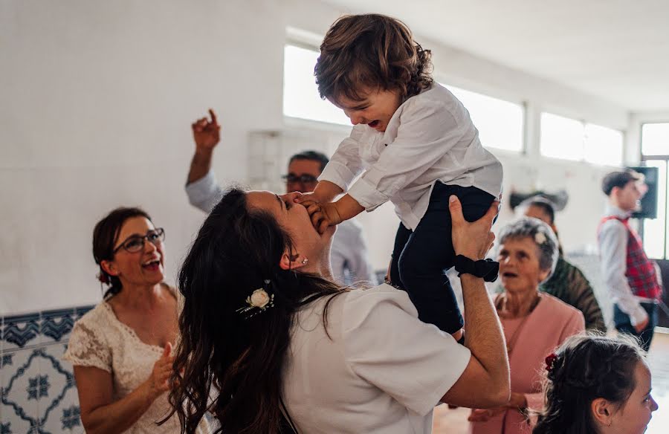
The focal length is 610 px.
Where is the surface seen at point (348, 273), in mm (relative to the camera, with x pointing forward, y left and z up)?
(3463, -82, -321)

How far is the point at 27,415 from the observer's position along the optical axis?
2797mm

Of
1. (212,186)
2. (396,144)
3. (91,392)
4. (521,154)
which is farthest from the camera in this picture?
(521,154)

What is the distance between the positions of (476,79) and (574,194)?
286 cm

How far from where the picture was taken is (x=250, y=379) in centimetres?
122

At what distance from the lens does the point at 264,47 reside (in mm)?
4004

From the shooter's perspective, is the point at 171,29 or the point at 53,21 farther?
the point at 171,29

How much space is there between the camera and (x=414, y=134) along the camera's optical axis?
1372 millimetres

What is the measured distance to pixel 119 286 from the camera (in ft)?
7.36

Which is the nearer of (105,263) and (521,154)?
(105,263)

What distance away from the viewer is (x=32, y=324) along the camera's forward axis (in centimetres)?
286

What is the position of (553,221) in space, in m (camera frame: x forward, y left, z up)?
(3.94, -1.41, -0.03)

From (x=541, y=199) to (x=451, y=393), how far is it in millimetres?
3080

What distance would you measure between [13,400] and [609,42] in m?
5.50

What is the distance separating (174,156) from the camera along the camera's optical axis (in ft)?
11.3

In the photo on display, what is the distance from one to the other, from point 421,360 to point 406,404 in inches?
3.6

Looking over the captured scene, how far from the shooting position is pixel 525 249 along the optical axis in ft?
8.37

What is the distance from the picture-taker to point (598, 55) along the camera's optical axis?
6199mm

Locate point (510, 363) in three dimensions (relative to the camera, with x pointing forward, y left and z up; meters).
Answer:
(2.24, -0.64, -0.53)

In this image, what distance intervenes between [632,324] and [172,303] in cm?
366

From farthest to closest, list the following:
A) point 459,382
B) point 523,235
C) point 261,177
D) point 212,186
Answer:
point 261,177 > point 212,186 > point 523,235 > point 459,382

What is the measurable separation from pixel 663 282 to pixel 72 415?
28.2ft

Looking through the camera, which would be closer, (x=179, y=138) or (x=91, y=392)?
(x=91, y=392)
